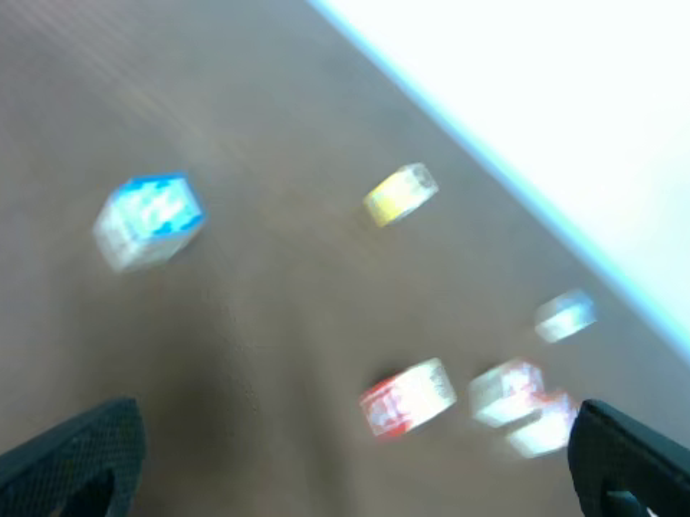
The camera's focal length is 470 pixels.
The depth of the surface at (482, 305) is 43.5 cm.
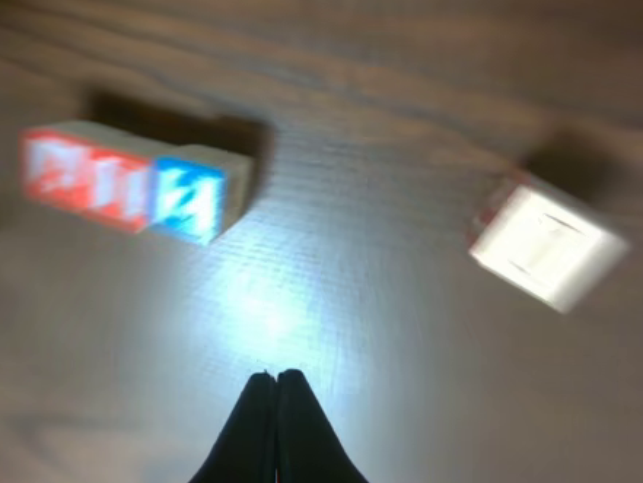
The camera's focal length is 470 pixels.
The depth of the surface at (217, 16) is 18.9 cm.
